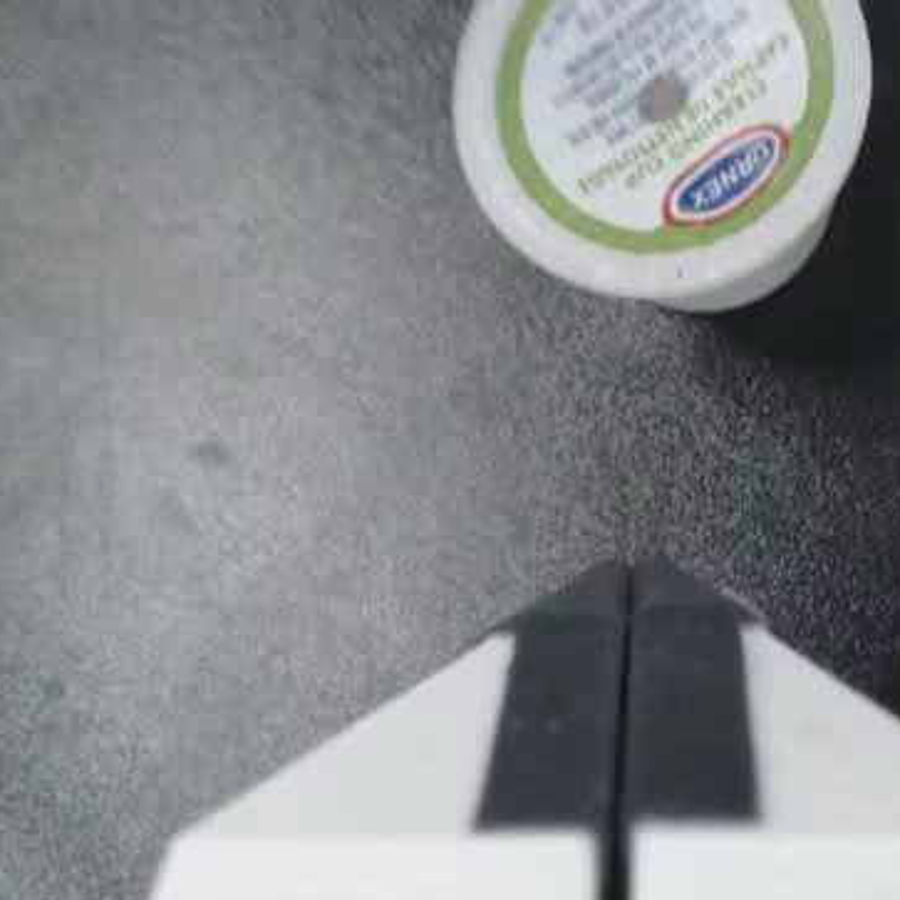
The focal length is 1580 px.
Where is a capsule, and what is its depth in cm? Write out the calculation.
Pixel: (663, 127)
Edge pixels: (459, 156), (856, 156)
Size in pixels = 856 - 459 = 397 px
Real size ~ 5.0 cm
Depth = focal length * real size / size in pixels = 1580 * 5.0 / 397 = 19.9 cm
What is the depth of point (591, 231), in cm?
19.9
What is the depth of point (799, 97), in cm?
19.5
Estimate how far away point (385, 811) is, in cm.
7.5
